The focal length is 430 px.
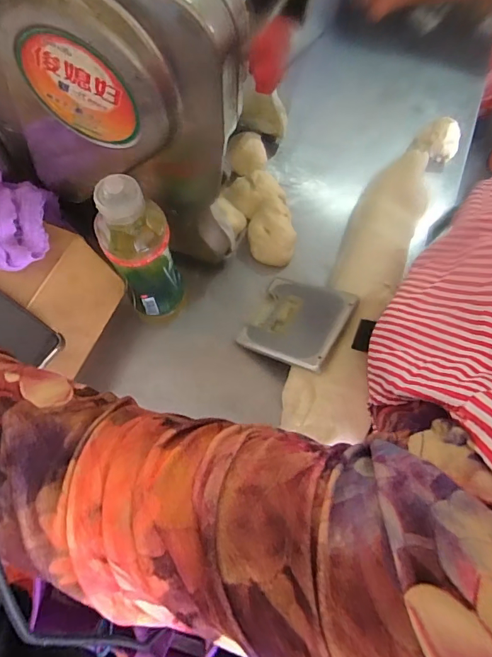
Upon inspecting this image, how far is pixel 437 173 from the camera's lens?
65.1 cm

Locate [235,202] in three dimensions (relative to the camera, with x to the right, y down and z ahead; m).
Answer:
(-0.014, -0.181, 0.606)

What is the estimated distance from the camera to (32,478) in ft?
0.666

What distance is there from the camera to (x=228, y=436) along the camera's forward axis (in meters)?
0.201

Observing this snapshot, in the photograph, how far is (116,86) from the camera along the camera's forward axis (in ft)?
1.011

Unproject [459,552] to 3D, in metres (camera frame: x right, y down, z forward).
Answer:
(0.064, 0.067, 0.131)

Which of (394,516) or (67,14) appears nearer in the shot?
(394,516)

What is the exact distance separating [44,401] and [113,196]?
0.198 meters

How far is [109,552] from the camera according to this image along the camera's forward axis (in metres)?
0.191

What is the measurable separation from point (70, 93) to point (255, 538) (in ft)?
1.136

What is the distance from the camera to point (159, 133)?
0.345 metres

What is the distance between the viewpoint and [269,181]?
59.9cm

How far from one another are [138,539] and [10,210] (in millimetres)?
422

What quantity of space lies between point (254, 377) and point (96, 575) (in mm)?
359

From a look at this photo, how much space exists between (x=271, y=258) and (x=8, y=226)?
0.313 m

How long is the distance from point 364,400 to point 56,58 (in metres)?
0.406

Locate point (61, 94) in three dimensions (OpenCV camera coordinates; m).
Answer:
(-0.150, -0.190, 0.342)

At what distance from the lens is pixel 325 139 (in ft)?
2.211

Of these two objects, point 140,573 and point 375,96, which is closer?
point 140,573

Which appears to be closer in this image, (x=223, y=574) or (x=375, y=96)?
(x=223, y=574)

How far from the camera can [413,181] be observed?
0.590 metres

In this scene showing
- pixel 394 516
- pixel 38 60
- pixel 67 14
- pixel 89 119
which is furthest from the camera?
pixel 89 119

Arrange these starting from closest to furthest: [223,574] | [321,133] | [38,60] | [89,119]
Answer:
[223,574]
[38,60]
[89,119]
[321,133]
